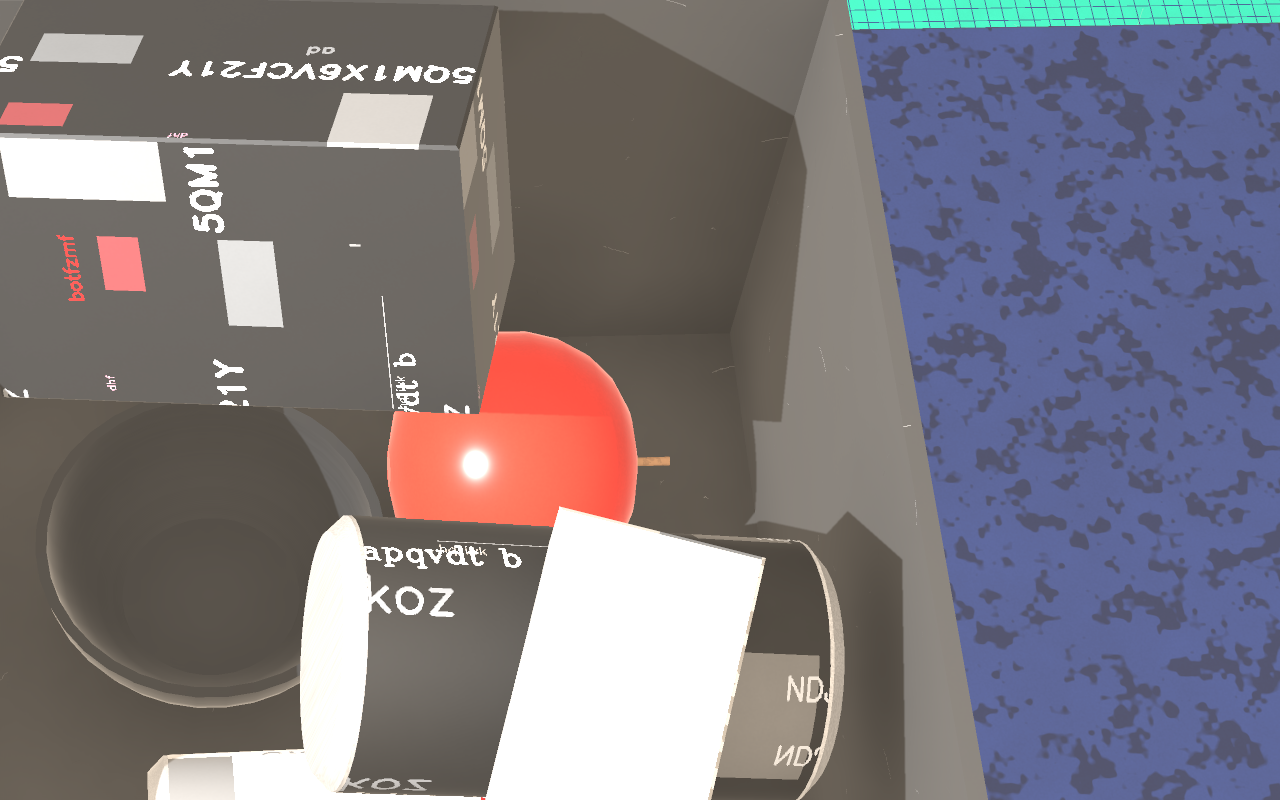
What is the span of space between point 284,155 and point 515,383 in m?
0.14

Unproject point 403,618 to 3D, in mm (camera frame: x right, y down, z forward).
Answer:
(-54, 50, 671)

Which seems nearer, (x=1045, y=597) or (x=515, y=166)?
(x=515, y=166)

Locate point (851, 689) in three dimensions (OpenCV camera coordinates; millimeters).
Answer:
(55, 76, 763)

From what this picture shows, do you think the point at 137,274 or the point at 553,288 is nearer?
the point at 137,274

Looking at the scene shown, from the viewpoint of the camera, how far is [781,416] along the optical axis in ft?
2.75

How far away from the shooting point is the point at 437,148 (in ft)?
2.20

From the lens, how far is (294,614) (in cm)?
83.8

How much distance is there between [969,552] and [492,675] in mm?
250

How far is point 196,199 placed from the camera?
2.252 ft

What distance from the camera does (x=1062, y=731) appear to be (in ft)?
2.82

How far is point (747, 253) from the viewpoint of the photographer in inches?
34.34

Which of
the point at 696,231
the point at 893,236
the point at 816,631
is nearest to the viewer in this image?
the point at 816,631

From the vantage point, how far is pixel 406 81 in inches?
27.36

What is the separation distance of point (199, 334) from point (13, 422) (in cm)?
17.2

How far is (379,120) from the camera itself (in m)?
0.68

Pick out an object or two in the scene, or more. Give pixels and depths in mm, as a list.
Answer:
- box (253,203): 685 mm

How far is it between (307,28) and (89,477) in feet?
0.57
